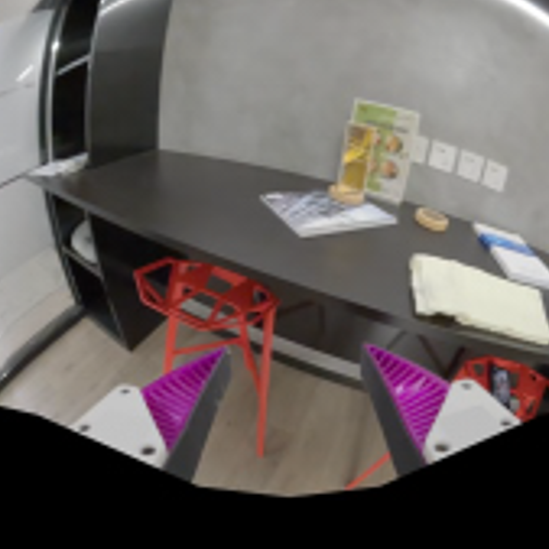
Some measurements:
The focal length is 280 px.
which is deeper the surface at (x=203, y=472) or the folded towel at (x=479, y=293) the surface at (x=203, y=472)
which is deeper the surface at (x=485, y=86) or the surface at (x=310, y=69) the surface at (x=310, y=69)
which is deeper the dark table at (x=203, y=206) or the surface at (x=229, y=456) the surface at (x=229, y=456)
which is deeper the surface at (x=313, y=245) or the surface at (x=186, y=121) the surface at (x=186, y=121)
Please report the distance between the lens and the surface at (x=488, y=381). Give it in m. 0.604 m
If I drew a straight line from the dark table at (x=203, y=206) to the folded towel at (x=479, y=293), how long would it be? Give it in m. 0.657 m
